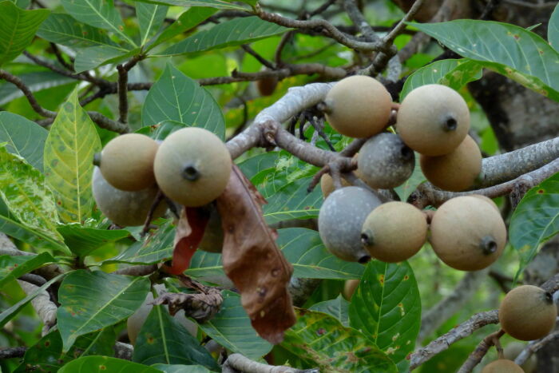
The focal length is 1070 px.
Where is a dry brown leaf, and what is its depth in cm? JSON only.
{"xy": [255, 259], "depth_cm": 89.2}
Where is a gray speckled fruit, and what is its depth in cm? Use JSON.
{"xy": [346, 222], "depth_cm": 89.9}
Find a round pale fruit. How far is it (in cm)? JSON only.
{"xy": [467, 233], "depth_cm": 90.4}
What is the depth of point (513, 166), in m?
1.330
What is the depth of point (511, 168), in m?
1.331
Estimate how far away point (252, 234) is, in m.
0.888
